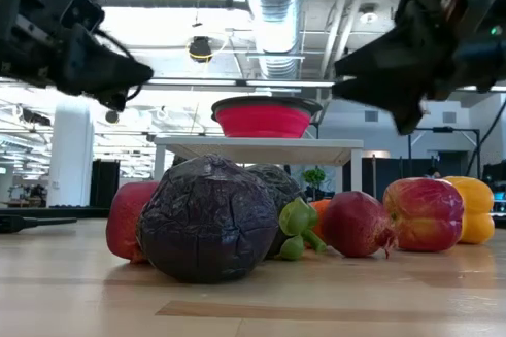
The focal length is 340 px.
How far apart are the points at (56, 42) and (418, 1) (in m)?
0.348
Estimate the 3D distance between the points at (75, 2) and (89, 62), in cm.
7.1
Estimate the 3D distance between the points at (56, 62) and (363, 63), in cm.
30.3
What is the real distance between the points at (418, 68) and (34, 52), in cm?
34.3
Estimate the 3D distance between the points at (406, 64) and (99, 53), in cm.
30.0
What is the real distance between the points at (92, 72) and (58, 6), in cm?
8.0
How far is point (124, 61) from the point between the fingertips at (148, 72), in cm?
2.6
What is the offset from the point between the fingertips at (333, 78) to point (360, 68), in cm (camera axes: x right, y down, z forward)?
1.8, -0.2, -2.5
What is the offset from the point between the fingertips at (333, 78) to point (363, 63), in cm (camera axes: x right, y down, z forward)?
2.1, -0.6, -2.5
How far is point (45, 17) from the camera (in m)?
0.345
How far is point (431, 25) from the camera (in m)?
0.258
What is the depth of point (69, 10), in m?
0.358
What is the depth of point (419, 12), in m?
0.261
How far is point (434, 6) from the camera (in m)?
0.297
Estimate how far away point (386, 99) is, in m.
0.315
